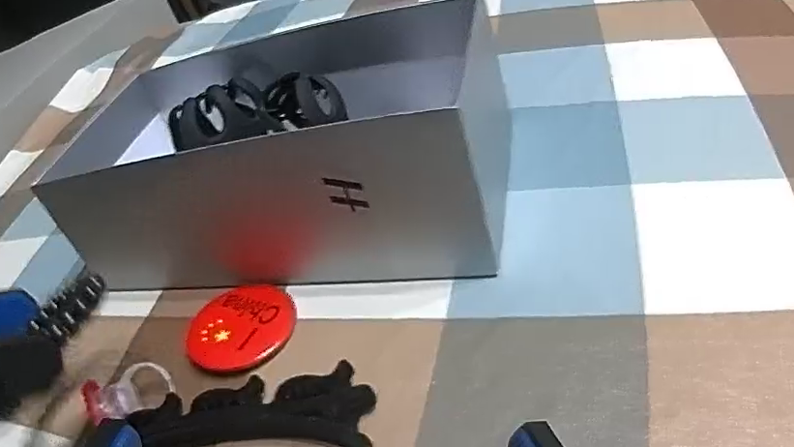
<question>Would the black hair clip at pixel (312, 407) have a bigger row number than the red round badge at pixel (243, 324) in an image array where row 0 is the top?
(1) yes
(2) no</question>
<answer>(1) yes</answer>
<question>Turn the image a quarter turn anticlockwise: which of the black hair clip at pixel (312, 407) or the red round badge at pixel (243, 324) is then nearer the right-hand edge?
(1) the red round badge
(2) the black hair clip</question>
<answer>(2) the black hair clip</answer>
